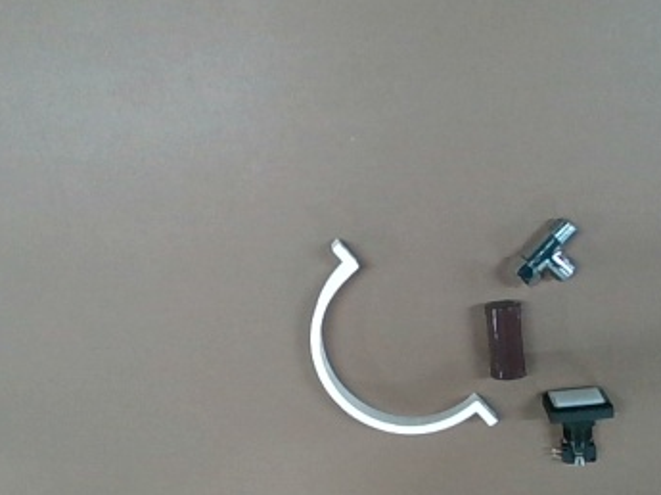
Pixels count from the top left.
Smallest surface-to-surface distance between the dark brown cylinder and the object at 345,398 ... 2 centimeters
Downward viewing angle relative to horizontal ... 82 degrees
